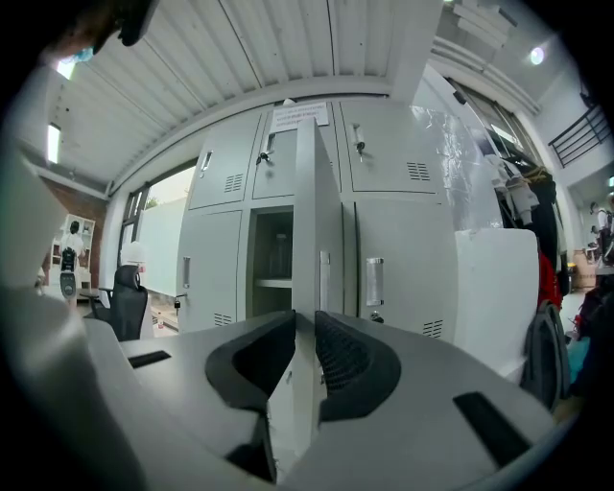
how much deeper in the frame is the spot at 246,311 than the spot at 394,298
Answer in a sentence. Measured from the camera, the spot at 246,311 sits behind the spot at 394,298 by 6.8 centimeters.
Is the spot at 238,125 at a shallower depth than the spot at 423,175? No.
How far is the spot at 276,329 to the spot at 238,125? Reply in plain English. Straight-line distance, the spot at 276,329 to the spot at 238,125: 75.9 centimeters.
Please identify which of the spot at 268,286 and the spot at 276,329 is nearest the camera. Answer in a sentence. From the camera's viewpoint, the closer of the spot at 268,286 and the spot at 276,329 is the spot at 276,329.
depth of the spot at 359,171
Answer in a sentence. In this image, the depth of the spot at 359,171 is roughly 37.2 centimeters.
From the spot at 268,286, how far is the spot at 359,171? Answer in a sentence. The spot at 268,286 and the spot at 359,171 are 42.7 centimeters apart.
